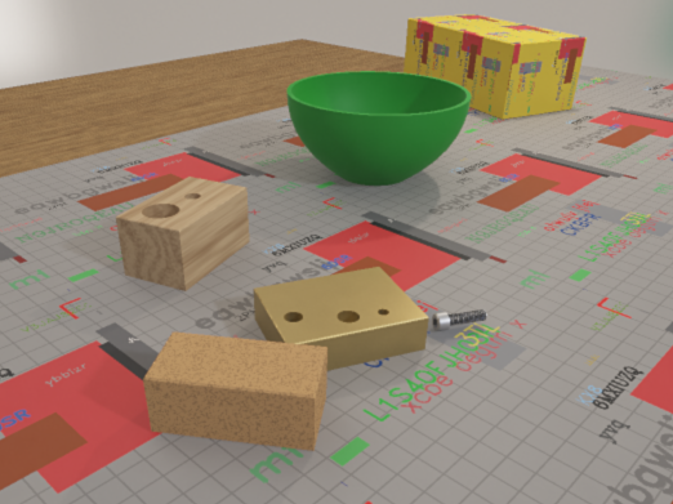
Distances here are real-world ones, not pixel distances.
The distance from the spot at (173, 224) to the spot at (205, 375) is 4.9 inches.
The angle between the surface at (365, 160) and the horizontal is 57°.
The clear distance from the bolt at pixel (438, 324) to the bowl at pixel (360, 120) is 6.2 inches.
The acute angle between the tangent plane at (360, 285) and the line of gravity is 90°.
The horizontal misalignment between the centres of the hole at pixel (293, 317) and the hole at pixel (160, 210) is 4.3 inches.
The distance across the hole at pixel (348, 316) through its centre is 0.4 inches.
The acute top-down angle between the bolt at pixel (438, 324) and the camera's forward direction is 71°.
